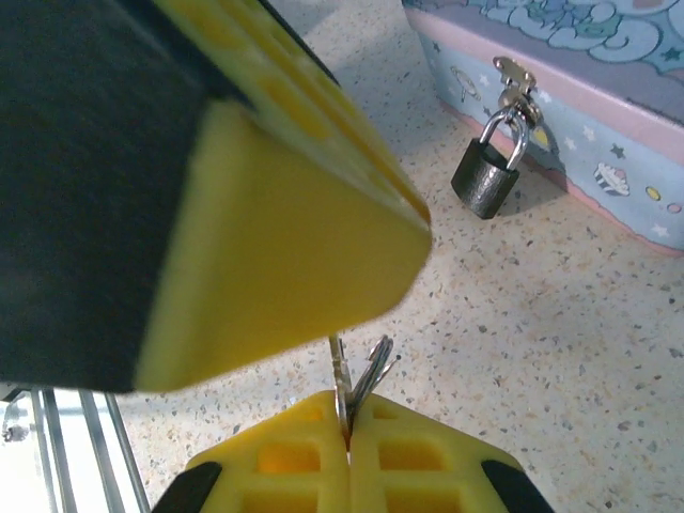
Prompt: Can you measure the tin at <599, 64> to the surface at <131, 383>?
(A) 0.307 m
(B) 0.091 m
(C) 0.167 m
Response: (C)

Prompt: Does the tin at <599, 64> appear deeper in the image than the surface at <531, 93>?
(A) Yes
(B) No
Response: (B)

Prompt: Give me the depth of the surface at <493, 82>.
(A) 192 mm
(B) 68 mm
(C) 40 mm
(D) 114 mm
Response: (A)

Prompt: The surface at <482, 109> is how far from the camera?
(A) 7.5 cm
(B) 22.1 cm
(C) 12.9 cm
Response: (B)

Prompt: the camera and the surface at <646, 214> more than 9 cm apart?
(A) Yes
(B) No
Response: (A)

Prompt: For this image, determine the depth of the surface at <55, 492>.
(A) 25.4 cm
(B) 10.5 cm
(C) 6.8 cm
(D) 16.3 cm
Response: (A)

